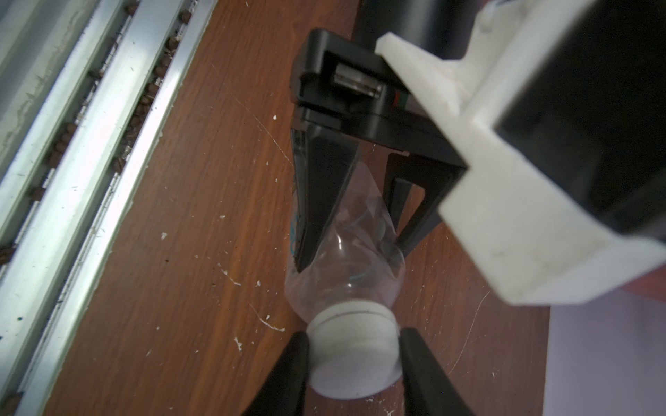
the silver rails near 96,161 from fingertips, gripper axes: 17.7 centimetres to the left, 4.3 centimetres up, 9.8 centimetres forward
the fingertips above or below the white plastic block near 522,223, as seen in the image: below
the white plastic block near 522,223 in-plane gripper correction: 3.4 centimetres to the right, 6.5 centimetres up
